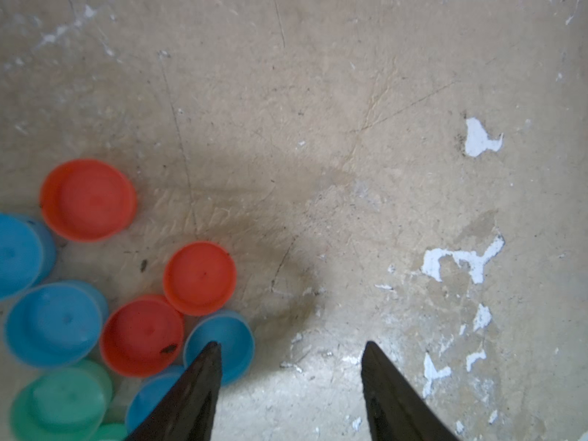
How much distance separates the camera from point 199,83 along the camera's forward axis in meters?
0.099

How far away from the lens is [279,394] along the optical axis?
11.2 cm

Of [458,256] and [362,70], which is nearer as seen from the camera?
[362,70]

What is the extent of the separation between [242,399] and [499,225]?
16.7 cm

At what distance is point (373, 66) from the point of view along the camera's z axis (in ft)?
0.399

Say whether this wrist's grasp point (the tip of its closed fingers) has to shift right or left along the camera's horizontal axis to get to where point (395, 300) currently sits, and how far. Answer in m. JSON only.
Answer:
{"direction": "right", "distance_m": 0.052}

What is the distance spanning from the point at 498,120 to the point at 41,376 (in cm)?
24.1

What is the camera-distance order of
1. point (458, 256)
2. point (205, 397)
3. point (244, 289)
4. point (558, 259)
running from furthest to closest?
point (558, 259) → point (458, 256) → point (244, 289) → point (205, 397)

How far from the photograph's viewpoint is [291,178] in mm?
111

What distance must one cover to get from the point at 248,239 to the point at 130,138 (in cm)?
5.7

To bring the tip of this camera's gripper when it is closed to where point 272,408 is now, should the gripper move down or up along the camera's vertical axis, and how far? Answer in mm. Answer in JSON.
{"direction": "down", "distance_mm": 29}

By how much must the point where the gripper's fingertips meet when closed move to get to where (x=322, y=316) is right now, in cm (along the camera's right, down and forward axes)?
(1.4, -0.7, 2.1)

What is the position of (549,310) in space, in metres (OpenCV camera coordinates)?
(0.169, 0.055, 0.164)

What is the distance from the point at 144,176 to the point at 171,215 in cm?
1.7

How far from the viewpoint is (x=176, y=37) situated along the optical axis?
9.6cm

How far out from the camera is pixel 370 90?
12.1 cm

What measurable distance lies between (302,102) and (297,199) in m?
0.041

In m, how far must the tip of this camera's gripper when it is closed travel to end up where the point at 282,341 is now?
0.016

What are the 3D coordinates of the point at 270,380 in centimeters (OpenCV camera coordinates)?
(-1.0, 6.6, 11.0)

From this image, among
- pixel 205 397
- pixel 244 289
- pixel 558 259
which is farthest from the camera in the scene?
pixel 558 259

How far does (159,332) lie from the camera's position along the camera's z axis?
0.093 meters

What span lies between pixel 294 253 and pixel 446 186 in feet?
0.305

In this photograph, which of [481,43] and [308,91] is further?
[481,43]

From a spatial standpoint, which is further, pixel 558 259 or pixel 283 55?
pixel 558 259

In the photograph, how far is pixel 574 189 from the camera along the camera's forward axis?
0.169 m

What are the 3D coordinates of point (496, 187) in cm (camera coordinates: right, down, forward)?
(12.1, -1.8, 14.8)

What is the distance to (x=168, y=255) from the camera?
0.097 m
